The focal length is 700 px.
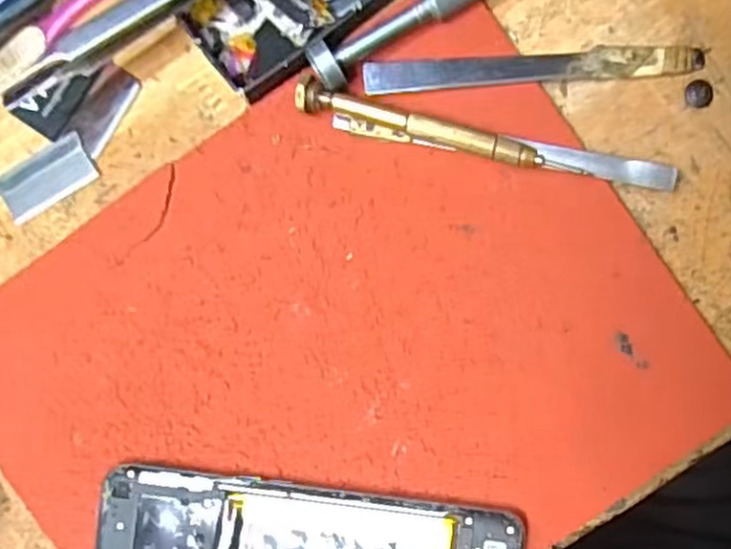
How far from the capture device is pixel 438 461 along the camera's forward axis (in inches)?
10.27

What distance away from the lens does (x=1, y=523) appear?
29.9 cm

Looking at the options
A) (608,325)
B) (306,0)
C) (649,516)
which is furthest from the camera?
(649,516)

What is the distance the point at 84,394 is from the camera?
292 mm

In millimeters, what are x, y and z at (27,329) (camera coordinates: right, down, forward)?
(-127, 24, 303)

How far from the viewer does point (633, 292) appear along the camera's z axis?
0.833ft

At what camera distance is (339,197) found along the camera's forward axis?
0.28 m

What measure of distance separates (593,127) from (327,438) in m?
0.16

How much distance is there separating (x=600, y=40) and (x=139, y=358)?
0.22 metres

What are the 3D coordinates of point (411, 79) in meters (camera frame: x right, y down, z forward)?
(0.020, -0.071, 0.278)

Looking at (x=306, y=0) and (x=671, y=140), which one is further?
(x=306, y=0)

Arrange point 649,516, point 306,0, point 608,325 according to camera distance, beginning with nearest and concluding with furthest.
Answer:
point 608,325, point 306,0, point 649,516

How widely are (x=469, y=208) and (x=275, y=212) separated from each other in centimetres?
7.4

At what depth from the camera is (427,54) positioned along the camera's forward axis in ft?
0.92

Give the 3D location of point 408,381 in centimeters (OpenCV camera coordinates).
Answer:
(1.7, 4.1, 26.7)

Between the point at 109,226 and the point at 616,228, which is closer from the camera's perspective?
the point at 616,228

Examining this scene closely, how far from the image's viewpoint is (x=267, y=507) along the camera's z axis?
26.3cm

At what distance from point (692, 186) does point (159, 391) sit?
221 mm

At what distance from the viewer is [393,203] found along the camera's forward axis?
278mm

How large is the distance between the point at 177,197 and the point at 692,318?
20.3 centimetres

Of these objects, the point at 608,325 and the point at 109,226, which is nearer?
the point at 608,325

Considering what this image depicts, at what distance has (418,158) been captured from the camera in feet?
0.92
